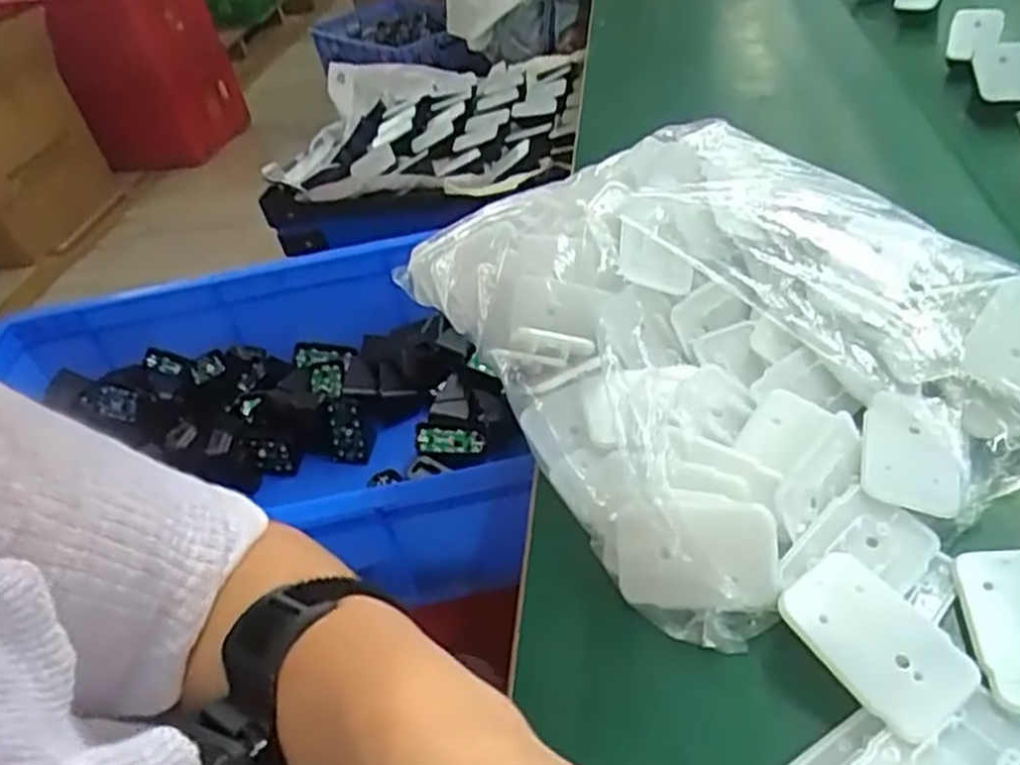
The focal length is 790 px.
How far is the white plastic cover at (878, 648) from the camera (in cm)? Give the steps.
Endpoints: (810, 570), (950, 718)
True span: about 7.7 cm
Apparent span = sqrt((950 - 810)^2 + (718 - 570)^2) = 204 px
Depth = focal length * true span / apparent span = 790 * 7.7 / 204 = 29.8 cm
